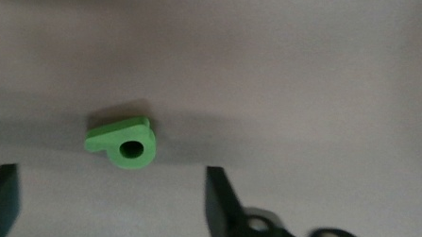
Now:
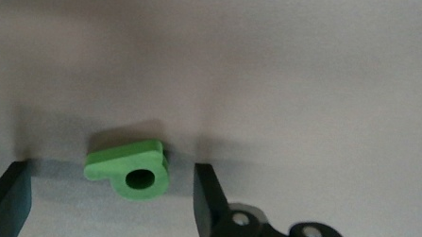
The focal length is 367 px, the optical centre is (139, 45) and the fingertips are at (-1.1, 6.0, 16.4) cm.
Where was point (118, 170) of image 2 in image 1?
[112, 142]
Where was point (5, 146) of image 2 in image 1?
[19, 126]
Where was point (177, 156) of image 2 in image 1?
[163, 129]
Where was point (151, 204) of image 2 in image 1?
[143, 172]
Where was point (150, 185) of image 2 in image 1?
[140, 154]
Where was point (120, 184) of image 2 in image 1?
[115, 154]
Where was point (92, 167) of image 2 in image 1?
[91, 140]
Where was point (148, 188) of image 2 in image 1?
[139, 157]
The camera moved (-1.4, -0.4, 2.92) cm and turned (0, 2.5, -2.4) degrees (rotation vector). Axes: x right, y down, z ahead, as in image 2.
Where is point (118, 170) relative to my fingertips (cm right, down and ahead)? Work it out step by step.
Match in image 1: (112, 142)
Lens distortion: small
Without the rotation = (112, 142) rotated by (0, -2.5, 2.4) degrees = (92, 141)
Parallax in y = 141 - 170 = -29 px
Pixels from centre = 141 - 45 = 96 px
Depth = (focal length · move down - pixels from centre · move ahead) / parallax = (367 · (-0.4) - 96 · 2.92) / (-29) = (-146.8 - 280.32) / (-29) = -427.12 / (-29) = 14.7 cm
Right of the camera = (x - centre x) · depth / focal length = (118 - 139) · 14.7 / 367 = -0.8 cm
Down from the camera = (y - centre y) · depth / focal length = (170 - 45) · 14.7 / 367 = 5.0 cm
Offset = (right, down, depth) - fingertips = (-0.8, 5.0, 14.7) - (-1.1, 6.0, 16.4) = (0.3, -1.0, -1.7) cm
Between the fingers? maybe
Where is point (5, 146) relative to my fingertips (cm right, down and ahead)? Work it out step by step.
Match in image 1: (19, 126)
Lens distortion: small
Without the rotation = (19, 126) rotated by (0, -2.5, 2.4) degrees = (-2, 122)
Parallax in y = 122 - 146 = -24 px
Pixels from centre = 122 - 45 = 77 px
Depth = (focal length · move down - pixels from centre · move ahead) / parallax = (367 · (-0.4) - 77 · 2.92) / (-24) = (-146.8 - 224.84) / (-24) = -371.64 / (-24) = 15.5 cm
Right of the camera = (x - centre x) · depth / focal length = (5 - 139) · 15.5 / 367 = -5.7 cm
Down from the camera = (y - centre y) · depth / focal length = (146 - 45) · 15.5 / 367 = 4.3 cm
Offset = (right, down, depth) - fingertips = (-5.7, 4.3, 15.5) - (-1.1, 6.0, 16.4) = (-4.6, -1.7, -0.9) cm
Between the fingers? no
